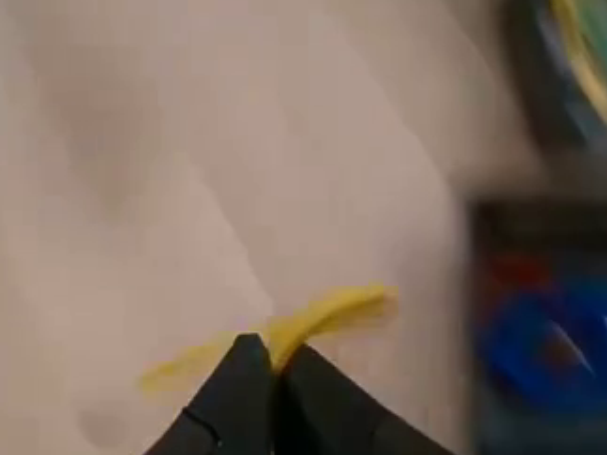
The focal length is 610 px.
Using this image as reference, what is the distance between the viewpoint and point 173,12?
0.971ft

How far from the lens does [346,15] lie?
30.0 centimetres

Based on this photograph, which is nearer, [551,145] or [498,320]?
[498,320]

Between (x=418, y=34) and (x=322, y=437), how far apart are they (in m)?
0.260

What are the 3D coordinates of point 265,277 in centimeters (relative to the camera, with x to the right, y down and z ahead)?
(-1.7, 2.2, 26.4)

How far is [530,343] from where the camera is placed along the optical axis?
24.3cm

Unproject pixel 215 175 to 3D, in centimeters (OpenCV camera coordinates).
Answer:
(-4.1, -2.3, 27.5)

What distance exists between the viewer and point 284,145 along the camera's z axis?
28.1 centimetres

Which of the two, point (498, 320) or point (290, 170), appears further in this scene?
point (290, 170)

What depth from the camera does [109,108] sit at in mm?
281

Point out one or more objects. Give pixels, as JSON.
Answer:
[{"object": "yellow rubber band", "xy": [322, 318]}]

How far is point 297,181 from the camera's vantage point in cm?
27.7

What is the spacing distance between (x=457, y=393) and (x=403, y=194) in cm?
8.7

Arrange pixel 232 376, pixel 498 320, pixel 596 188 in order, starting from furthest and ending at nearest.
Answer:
pixel 596 188 > pixel 498 320 > pixel 232 376

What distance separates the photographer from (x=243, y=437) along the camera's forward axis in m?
0.067

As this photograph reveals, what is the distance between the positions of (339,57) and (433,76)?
44 millimetres

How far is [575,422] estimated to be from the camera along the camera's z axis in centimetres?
25.4

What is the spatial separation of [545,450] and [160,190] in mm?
191
